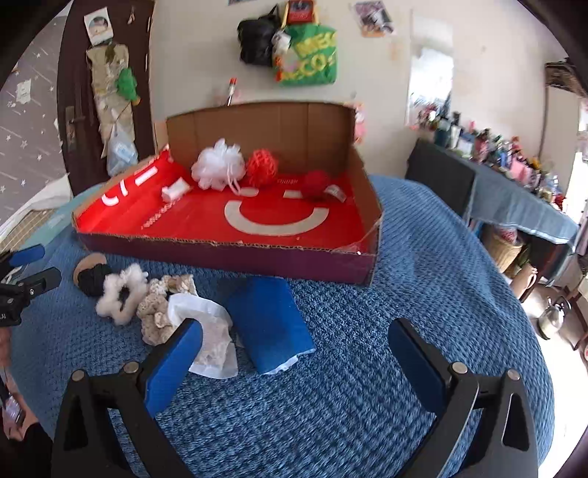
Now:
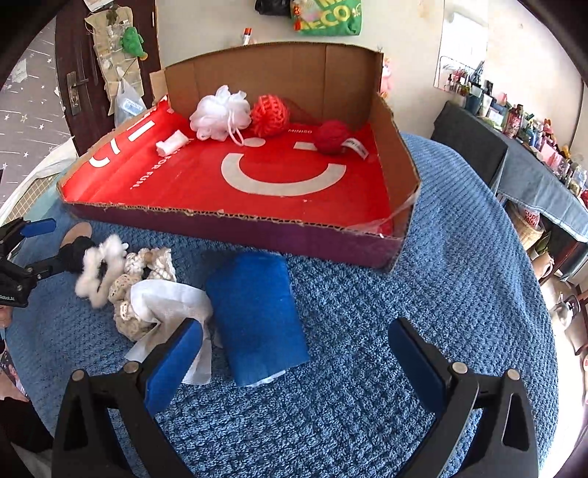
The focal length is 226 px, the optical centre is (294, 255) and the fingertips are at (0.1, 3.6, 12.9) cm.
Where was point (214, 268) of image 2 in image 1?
[233, 289]
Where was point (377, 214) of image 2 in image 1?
[355, 238]
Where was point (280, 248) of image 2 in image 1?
[282, 274]
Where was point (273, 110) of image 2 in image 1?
[265, 163]
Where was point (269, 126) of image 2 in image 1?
[262, 178]
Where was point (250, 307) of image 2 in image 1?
[264, 315]
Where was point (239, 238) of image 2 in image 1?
[250, 266]
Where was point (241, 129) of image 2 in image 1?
[238, 180]
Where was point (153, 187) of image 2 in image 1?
[165, 227]
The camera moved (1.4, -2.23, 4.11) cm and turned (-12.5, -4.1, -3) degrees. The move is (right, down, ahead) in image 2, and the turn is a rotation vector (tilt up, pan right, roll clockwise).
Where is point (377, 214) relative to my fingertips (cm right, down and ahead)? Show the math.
Same point in image 1: (355, 238)
Lens distortion: too large to triangulate
Depth by eye ≈ 15.9 cm
Right of the camera ≈ 6.2 cm
Down from the camera ≈ -3.1 cm
Offset = (right, down, depth) - fingertips = (6.2, -3.1, 15.9) - (0.1, 3.6, 12.9) = (6.1, -6.7, 3.0) cm
Between the fingers? no
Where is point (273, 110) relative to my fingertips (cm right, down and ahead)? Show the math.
Same point in image 1: (265, 163)
Lens distortion: too large to triangulate
Depth by eye ≈ 23.5 cm
Right of the camera ≈ -2.6 cm
Down from the camera ≈ -17.9 cm
Offset = (right, down, depth) - fingertips = (-2.6, -17.9, 23.5) - (0.1, 3.6, 12.9) = (-2.7, -21.5, 10.6) cm
Between the fingers? no
